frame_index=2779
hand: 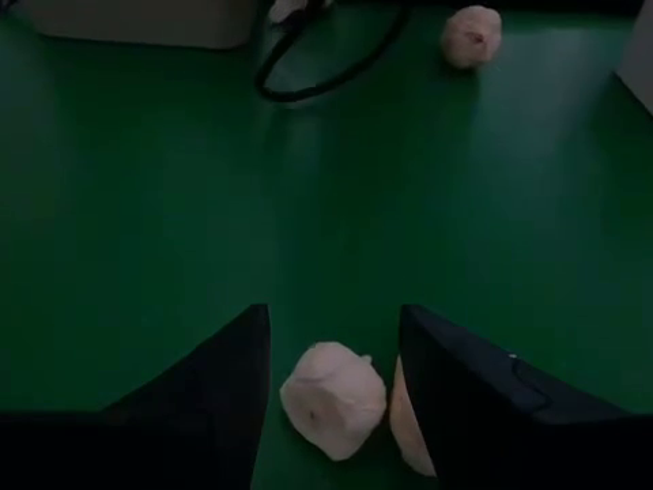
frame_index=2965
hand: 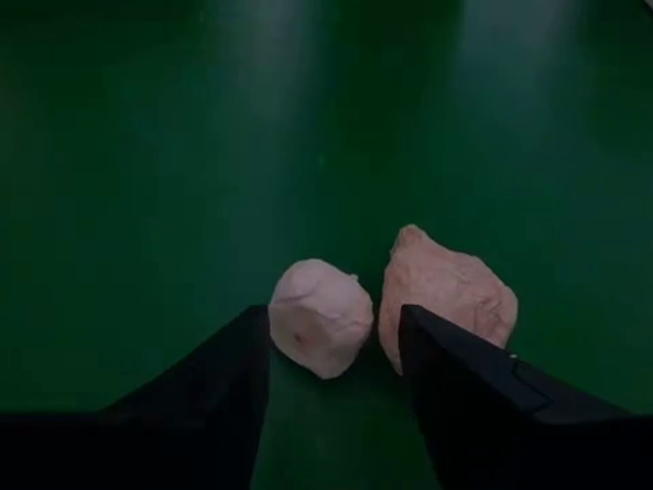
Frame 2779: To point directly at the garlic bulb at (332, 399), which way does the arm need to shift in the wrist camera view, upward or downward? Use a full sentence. In the gripper's camera frame, the direction toward the garlic bulb at (332, 399) is down.
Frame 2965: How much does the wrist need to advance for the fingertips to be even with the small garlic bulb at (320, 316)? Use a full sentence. The approach depth from the fingertips to the small garlic bulb at (320, 316) is about 2.0 centimeters.
